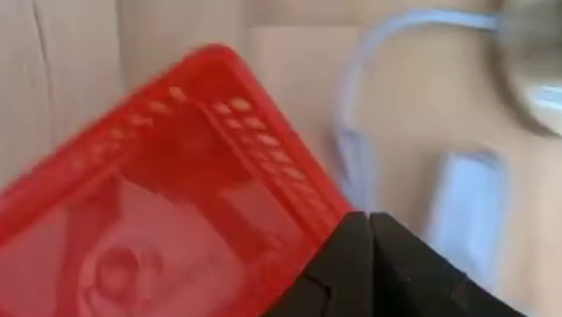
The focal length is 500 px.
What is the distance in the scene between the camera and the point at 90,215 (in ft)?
0.636

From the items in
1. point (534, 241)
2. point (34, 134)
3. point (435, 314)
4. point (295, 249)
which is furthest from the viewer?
point (534, 241)

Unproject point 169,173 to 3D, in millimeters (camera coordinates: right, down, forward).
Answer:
(-42, 5, 197)

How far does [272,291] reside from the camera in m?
0.211

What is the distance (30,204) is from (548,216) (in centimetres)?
22.8

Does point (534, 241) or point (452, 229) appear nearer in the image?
point (452, 229)

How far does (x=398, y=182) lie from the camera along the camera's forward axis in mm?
218

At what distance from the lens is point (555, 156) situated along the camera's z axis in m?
0.233

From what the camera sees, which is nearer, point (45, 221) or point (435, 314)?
point (435, 314)

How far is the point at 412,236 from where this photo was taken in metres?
0.092

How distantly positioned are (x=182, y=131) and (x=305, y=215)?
5.8cm

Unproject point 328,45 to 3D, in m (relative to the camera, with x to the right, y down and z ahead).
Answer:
(0.020, -0.046, 0.203)

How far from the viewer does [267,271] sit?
0.209m

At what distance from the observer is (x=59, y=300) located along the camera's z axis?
0.196 m

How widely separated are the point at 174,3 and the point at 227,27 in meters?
0.021

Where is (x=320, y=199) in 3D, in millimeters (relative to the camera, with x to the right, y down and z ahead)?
(16, 16, 199)

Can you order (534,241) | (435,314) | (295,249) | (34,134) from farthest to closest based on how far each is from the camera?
(534,241) > (295,249) > (34,134) > (435,314)

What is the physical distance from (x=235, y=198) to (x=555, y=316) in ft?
0.582

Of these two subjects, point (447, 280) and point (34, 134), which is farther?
point (34, 134)

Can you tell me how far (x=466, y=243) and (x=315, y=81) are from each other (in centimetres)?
9.5

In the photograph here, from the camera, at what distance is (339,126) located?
0.209 metres

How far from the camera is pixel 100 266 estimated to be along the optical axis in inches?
7.76

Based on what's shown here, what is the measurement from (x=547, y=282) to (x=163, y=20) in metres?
0.218
